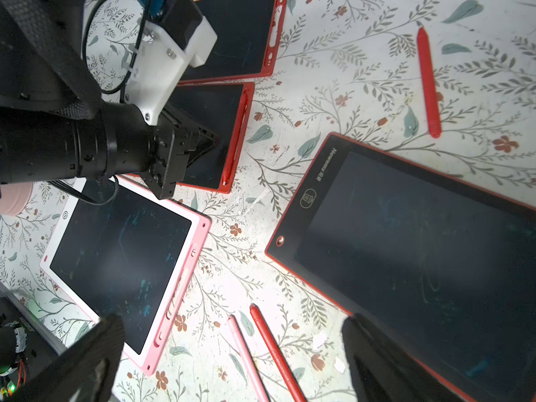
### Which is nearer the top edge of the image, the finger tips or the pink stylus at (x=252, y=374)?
The finger tips are nearer the top of the image than the pink stylus at (x=252, y=374).

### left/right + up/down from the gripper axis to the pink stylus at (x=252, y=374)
Move 0.014 metres right and 0.158 metres down.

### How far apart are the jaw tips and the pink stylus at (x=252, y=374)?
roughly 0.172 metres

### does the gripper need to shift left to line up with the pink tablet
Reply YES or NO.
YES.

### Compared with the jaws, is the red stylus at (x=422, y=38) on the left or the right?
Right, I think.

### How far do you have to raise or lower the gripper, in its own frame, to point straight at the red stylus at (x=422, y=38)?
Moving 0.121 metres up aligns it.

